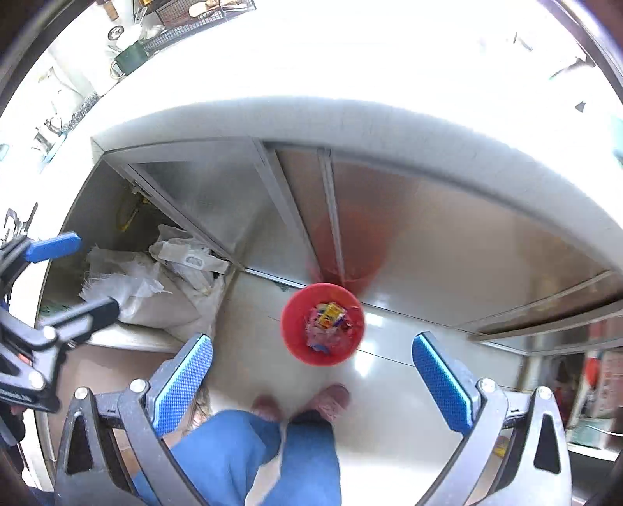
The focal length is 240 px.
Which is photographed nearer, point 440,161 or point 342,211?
point 440,161

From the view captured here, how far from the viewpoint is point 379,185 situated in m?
0.19

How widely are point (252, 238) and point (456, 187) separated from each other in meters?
0.40

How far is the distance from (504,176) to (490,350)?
2.824 feet

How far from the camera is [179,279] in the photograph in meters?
0.74

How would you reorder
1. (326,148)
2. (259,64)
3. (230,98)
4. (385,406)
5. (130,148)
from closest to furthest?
(259,64)
(230,98)
(326,148)
(130,148)
(385,406)

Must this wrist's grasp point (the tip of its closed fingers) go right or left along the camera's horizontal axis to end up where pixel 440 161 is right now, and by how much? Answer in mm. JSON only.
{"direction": "right", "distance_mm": 77}

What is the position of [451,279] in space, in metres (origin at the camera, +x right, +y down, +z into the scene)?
(0.211, 0.021, 0.322)

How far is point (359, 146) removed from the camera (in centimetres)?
13.8

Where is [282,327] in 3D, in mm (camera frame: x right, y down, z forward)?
(-81, 158, 592)

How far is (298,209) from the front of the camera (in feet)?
0.96

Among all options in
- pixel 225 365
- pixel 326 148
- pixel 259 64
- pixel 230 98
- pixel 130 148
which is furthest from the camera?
pixel 225 365

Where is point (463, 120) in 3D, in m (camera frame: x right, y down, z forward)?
(0.075, -0.073, 0.085)

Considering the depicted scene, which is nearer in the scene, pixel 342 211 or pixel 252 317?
pixel 342 211

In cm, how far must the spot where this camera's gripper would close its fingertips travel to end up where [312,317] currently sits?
62.7

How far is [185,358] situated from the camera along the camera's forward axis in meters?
0.09

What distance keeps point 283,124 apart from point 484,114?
122mm

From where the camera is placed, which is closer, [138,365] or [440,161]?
[440,161]

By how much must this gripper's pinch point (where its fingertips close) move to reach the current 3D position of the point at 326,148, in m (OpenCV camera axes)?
(0.008, -0.125, 0.035)

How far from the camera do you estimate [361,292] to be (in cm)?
64.8

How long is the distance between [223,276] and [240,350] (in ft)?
0.93

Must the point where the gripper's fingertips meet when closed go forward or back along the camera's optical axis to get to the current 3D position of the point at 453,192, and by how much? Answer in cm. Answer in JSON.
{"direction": "forward", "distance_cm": 2.3}

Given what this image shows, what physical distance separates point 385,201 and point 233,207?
0.774 feet

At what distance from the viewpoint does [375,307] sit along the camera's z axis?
0.79m

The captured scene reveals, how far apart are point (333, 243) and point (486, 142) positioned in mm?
290

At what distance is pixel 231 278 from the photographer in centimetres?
84.8

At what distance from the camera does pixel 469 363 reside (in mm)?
669
